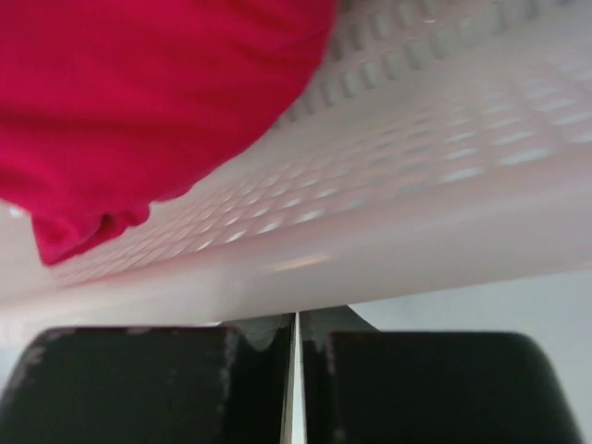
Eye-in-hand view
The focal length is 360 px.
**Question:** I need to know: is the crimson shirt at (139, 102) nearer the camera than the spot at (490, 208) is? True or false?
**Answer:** False.

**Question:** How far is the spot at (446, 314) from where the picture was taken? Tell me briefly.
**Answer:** It's 165 mm away.

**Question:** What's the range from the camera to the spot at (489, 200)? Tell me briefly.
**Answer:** Roughly 63 mm from the viewpoint.

